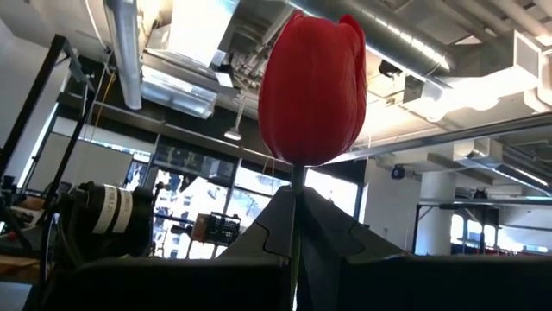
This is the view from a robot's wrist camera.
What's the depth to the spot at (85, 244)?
0.9 ft.
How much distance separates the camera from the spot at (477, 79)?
7.1 ft.
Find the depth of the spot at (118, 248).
1.0 ft.
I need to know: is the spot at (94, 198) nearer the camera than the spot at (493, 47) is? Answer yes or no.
Yes.
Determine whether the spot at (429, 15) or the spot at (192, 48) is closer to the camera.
The spot at (429, 15).
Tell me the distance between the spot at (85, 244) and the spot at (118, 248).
0.1 ft.
